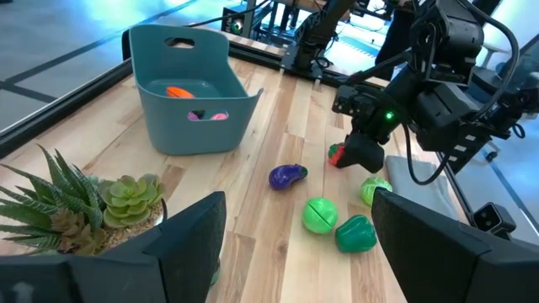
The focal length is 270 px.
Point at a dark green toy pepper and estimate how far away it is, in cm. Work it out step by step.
Pixel: (354, 232)
Edges: (350, 217), (358, 251)
Size in the image = √((358 − 350)² + (251 − 217)²) = 35 px
Physical size ≈ 4.5 cm
Depth = focal length × physical size / size in the image = 270 × 4.5 / 35 = 34.7 cm
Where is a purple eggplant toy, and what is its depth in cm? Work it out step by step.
Pixel: (289, 172)
Edges: (281, 165), (291, 182)
Size in the image = √((291 − 281)² + (182 − 165)²) = 20 px
Physical size ≈ 3.2 cm
Depth = focal length × physical size / size in the image = 270 × 3.2 / 20 = 43.2 cm
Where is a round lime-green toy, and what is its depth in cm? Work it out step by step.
Pixel: (321, 213)
Edges: (320, 197), (320, 233)
Size in the image = 233 − 197 = 36 px
Physical size ≈ 4.9 cm
Depth = focal length × physical size / size in the image = 270 × 4.9 / 36 = 36.8 cm
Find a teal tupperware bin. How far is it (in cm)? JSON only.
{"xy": [194, 70], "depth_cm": 60.6}
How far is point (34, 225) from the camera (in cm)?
22.8
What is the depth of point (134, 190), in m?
0.283
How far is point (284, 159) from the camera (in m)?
0.502
